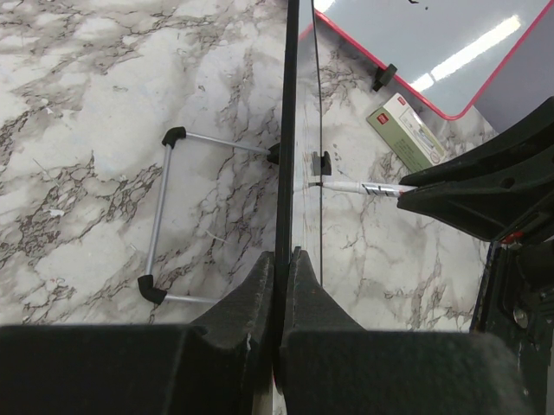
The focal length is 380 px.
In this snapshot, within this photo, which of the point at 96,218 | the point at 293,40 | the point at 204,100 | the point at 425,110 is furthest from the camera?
the point at 425,110

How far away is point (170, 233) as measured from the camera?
0.311 metres

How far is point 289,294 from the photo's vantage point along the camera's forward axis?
99 millimetres

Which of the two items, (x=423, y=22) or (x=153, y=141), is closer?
(x=153, y=141)

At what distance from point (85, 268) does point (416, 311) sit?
1.083 ft

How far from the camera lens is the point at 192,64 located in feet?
1.283

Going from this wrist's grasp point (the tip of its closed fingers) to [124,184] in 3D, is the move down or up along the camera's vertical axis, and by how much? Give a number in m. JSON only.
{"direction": "up", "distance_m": 0.039}

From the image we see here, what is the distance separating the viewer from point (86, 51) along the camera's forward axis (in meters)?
0.339

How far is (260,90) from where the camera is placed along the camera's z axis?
1.397 feet

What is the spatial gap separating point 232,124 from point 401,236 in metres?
0.235

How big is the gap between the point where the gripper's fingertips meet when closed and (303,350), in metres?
0.116

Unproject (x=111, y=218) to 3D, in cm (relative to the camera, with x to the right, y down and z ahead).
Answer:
(-12.6, 0.8, 29.3)

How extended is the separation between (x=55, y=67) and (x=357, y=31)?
0.365 m

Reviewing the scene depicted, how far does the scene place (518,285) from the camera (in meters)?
0.502

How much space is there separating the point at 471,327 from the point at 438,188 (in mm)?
265

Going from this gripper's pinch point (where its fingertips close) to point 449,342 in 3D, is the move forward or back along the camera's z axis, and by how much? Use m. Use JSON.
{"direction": "back", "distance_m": 0.116}

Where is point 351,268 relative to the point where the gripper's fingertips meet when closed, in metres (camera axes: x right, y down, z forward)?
(0.076, 0.043, 0.239)

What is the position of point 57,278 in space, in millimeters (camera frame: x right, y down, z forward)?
(-148, 48, 261)

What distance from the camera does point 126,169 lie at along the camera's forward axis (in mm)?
314

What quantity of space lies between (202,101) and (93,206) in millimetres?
151

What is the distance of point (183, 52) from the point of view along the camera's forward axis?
1.286 feet

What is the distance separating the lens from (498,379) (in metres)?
0.031

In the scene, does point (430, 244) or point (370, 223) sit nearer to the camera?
point (370, 223)

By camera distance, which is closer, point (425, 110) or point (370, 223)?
point (370, 223)

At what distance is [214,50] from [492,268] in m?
0.459

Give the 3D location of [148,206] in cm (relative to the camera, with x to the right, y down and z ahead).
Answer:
(-10.3, -0.1, 31.1)

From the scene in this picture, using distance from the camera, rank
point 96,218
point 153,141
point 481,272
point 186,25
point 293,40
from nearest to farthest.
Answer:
point 293,40
point 96,218
point 153,141
point 186,25
point 481,272
